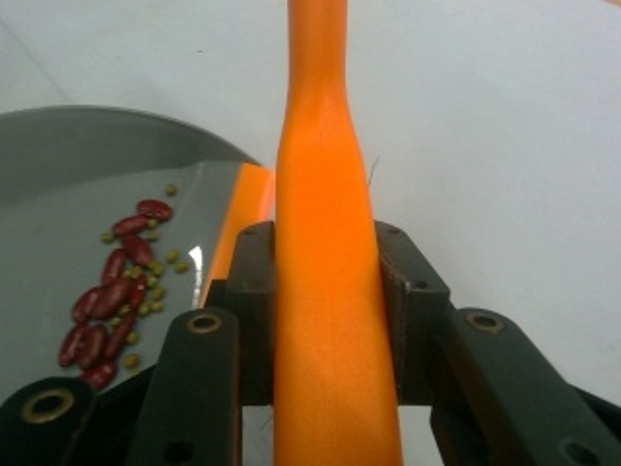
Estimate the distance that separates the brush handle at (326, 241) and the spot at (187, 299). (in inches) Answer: 3.5 inches.
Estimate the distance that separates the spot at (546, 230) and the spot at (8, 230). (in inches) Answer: 9.0 inches.
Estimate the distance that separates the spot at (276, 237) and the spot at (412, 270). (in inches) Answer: 1.2 inches.
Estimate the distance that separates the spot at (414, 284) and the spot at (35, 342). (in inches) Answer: 5.6 inches.
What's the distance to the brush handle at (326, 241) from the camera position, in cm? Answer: 9.1 centimeters.
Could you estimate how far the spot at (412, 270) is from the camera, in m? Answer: 0.082 meters.
